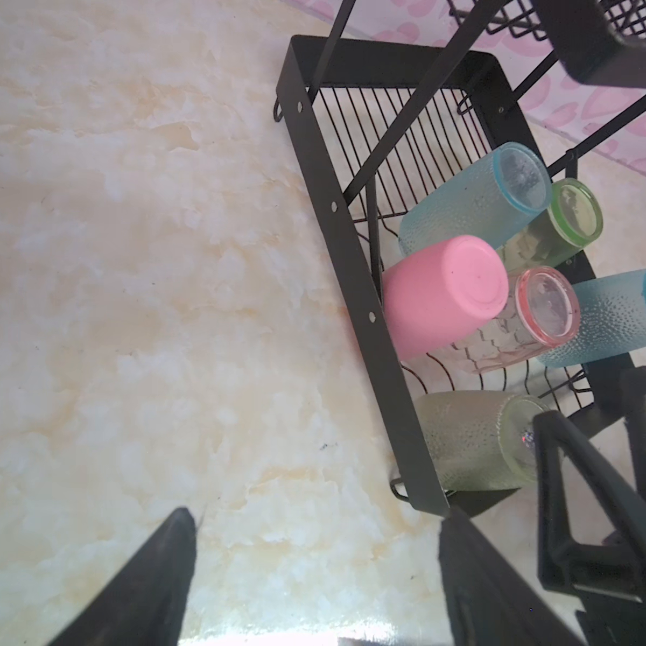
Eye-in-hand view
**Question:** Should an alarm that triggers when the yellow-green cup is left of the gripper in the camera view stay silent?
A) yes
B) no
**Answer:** A

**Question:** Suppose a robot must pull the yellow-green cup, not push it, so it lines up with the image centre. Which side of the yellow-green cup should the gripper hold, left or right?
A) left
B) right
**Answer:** A

